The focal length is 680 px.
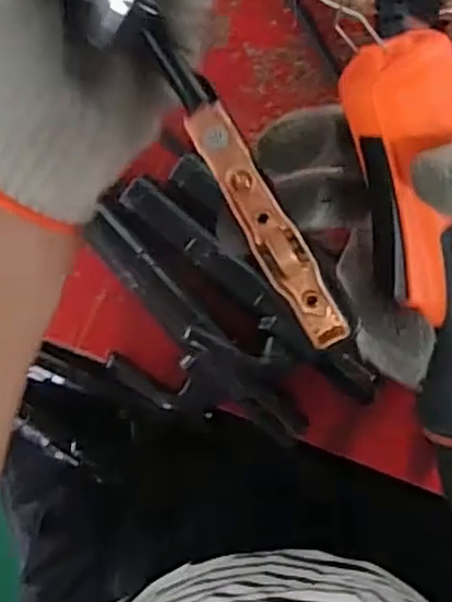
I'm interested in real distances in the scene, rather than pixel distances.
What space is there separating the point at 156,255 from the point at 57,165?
7.60 inches

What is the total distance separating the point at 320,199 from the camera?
0.963 ft

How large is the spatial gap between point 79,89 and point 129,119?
0.78 inches

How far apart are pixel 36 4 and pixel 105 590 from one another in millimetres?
402

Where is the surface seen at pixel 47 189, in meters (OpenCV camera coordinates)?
(-0.060, -0.039, 0.229)

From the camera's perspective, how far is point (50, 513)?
52.9 cm

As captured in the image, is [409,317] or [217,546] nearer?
[409,317]

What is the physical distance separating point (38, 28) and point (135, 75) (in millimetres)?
35

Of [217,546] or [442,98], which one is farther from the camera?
[217,546]

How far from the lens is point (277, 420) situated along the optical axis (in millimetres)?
421

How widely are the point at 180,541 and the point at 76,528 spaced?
0.253ft

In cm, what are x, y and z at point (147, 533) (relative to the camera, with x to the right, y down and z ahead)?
(-5.4, 15.9, 50.5)

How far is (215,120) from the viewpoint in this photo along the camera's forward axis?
0.231m

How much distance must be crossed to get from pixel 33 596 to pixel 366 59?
0.450m

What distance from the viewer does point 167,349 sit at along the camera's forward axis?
43.8 centimetres

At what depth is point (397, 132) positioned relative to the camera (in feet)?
0.791

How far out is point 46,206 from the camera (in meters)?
0.233

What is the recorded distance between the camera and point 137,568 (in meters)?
0.496

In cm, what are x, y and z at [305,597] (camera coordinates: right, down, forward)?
(4.3, 15.7, 39.3)

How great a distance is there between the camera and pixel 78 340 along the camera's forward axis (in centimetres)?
43.9
